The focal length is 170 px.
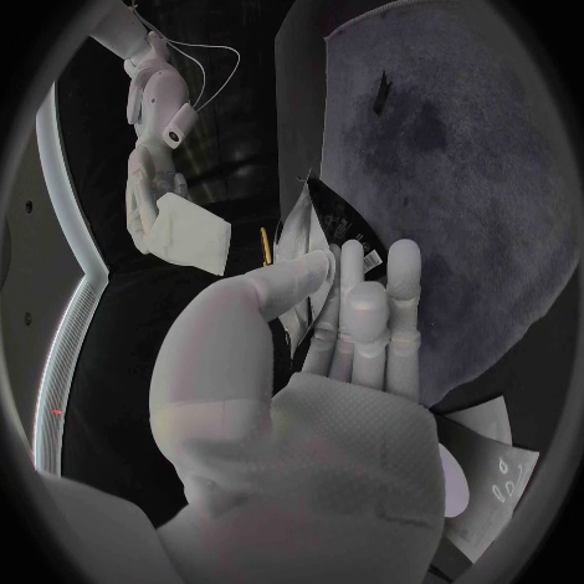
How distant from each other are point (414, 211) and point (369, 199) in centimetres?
6.4

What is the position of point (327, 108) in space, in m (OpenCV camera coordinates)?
(0.054, -0.226, 0.198)

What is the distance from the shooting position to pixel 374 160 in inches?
5.87

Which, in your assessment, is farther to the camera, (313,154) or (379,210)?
(313,154)

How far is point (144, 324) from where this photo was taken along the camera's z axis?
76.6 centimetres

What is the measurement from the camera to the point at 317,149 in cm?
26.7

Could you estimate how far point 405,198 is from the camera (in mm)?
125

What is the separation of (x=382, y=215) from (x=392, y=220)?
0.015 meters

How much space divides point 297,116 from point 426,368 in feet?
1.463

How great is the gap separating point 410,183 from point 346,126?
118 millimetres

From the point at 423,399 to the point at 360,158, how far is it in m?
0.227

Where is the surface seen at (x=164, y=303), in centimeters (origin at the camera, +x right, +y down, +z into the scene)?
(-78.6, 5.7, 86.8)

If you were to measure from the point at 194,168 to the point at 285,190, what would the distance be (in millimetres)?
753

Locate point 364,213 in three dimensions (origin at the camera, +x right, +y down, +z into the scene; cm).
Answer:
(8.9, -7.8, 18.9)

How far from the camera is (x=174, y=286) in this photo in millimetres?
943

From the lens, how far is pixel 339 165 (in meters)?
0.213

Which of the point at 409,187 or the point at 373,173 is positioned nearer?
the point at 409,187

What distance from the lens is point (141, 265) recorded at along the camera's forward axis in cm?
94.1

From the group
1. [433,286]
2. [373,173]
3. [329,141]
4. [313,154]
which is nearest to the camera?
[433,286]

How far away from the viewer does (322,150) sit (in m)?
0.250

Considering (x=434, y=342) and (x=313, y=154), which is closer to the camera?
(x=434, y=342)

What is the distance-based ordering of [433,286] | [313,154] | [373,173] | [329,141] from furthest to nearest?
[313,154], [329,141], [373,173], [433,286]

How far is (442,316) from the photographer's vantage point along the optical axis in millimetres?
107
